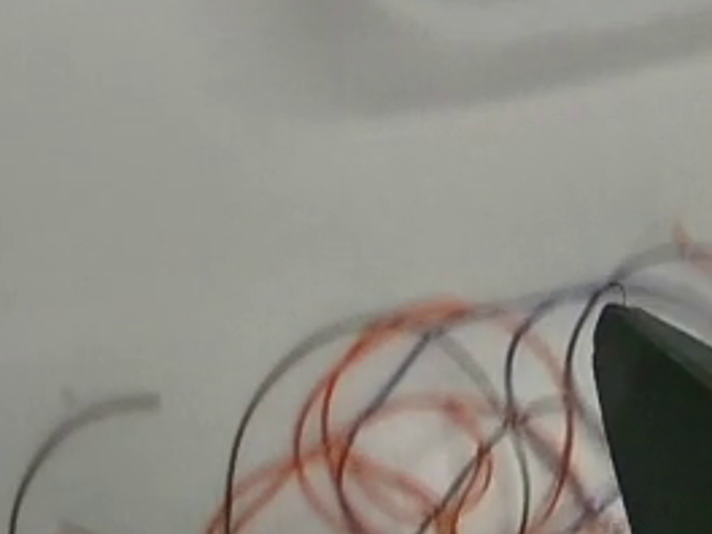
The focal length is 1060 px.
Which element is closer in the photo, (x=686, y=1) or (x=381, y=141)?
(x=686, y=1)

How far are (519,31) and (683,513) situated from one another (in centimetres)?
22.9

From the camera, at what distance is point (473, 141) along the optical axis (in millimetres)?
424

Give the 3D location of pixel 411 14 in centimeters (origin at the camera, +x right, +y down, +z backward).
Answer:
(1.7, -7.7, -32.2)

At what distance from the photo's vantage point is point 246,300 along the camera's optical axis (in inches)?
15.90

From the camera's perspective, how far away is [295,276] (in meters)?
0.41

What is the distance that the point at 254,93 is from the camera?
0.42 m

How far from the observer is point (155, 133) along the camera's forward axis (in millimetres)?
412

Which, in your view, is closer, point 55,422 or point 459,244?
point 55,422

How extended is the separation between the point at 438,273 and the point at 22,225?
6.35 inches

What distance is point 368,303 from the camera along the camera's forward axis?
1.338ft

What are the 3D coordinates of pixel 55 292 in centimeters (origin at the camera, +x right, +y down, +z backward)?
(-11.5, 1.0, -39.8)

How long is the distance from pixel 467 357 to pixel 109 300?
0.14 meters

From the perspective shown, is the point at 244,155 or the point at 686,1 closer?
the point at 686,1

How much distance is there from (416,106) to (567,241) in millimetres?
80

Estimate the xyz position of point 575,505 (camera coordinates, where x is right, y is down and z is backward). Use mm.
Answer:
(81, 88, -401)

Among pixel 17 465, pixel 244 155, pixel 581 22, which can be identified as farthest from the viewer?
pixel 244 155

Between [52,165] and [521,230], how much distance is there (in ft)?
0.61

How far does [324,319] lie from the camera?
0.41 meters

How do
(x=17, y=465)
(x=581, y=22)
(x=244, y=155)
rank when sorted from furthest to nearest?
(x=244, y=155)
(x=17, y=465)
(x=581, y=22)

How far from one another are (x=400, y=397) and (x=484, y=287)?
5.4 centimetres

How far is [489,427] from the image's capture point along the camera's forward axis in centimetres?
40.4

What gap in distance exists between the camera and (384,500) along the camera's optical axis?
39.5 cm
